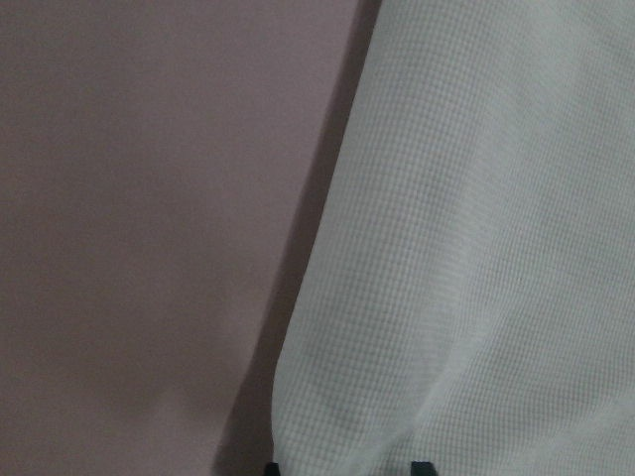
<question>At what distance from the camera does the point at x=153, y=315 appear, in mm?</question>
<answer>About 147 mm.</answer>
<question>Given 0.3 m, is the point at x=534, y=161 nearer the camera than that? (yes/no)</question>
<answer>yes</answer>
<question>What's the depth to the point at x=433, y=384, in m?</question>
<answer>It's 0.163 m away.</answer>
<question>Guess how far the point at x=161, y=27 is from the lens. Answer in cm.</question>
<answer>It's roughly 14.6 cm from the lens.</answer>
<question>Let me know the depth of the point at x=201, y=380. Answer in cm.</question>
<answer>That's 15.1 cm.</answer>
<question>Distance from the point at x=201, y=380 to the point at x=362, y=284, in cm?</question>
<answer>Roughly 6.1 cm.</answer>
